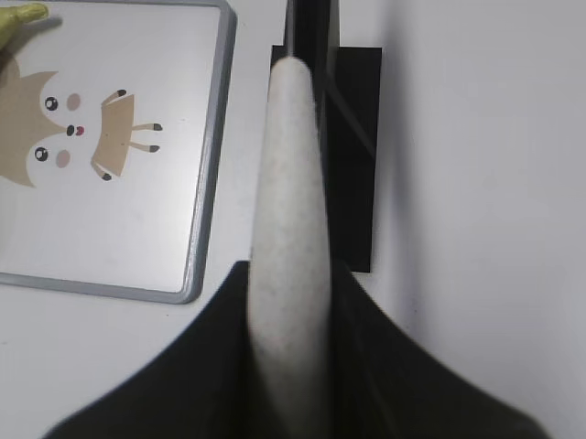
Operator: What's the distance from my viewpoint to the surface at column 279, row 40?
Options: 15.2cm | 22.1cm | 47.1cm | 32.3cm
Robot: 32.3cm
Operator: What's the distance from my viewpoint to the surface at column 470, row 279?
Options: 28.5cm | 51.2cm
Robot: 28.5cm
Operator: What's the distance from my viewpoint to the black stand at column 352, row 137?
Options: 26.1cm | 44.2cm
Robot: 26.1cm
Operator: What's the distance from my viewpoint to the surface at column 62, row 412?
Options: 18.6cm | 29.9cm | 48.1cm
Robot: 29.9cm
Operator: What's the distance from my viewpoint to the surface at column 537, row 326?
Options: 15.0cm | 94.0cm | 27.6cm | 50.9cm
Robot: 27.6cm
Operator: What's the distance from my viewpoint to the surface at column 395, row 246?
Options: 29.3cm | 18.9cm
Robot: 29.3cm
